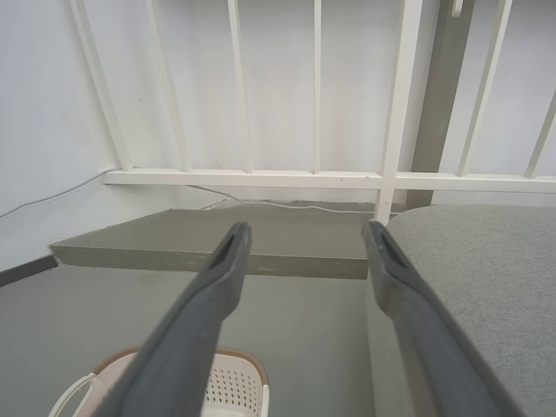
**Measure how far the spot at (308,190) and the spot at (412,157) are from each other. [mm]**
Around 397 mm.

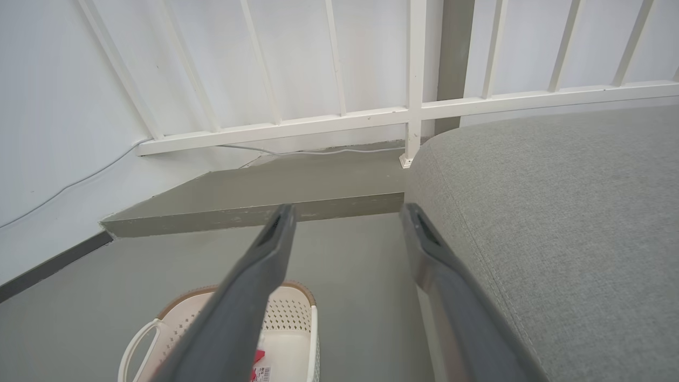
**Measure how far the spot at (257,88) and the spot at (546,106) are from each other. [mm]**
Around 917 mm.

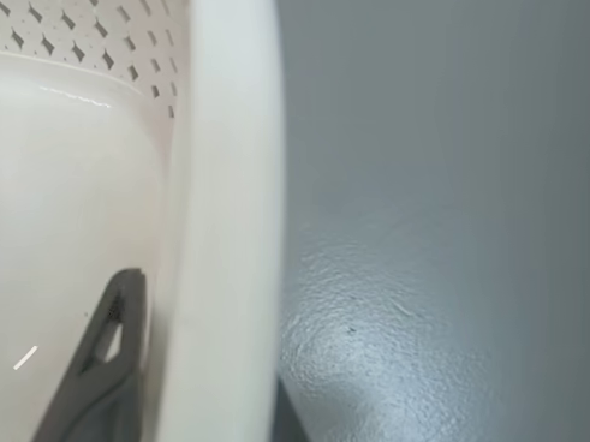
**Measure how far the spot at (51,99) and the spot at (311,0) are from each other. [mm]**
Around 113 mm.

